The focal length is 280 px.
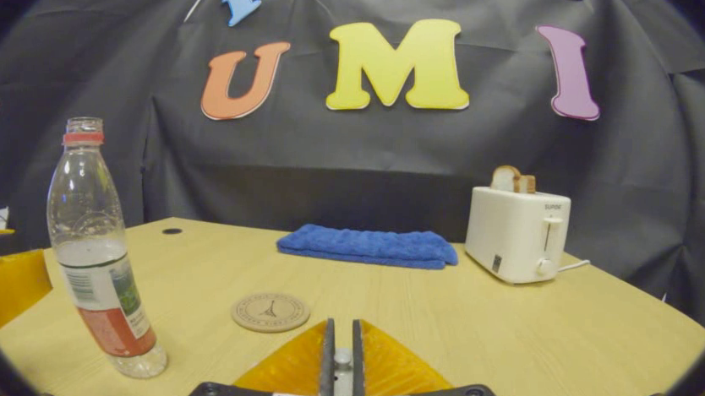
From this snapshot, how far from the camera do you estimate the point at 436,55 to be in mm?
607

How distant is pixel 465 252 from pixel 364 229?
0.266 meters

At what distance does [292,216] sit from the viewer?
2.496ft

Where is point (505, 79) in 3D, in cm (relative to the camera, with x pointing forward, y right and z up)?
(55.8, 37.4, 34.0)

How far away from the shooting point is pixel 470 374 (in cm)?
18.3

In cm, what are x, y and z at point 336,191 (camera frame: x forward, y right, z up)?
(71.8, -4.1, 2.1)

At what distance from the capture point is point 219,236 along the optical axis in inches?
24.37

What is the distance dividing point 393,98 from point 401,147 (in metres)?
0.144

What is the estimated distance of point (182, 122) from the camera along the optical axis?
785 millimetres

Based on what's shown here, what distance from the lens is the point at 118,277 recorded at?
13.1cm

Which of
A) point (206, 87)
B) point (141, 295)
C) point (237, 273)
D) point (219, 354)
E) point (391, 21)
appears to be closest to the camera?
point (219, 354)

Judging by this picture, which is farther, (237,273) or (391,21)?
(391,21)

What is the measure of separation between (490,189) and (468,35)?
0.479 meters

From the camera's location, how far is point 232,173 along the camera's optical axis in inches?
30.57

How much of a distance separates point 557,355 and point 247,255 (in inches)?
20.80

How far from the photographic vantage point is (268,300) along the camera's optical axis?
0.315 metres

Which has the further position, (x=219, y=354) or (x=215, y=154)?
(x=215, y=154)
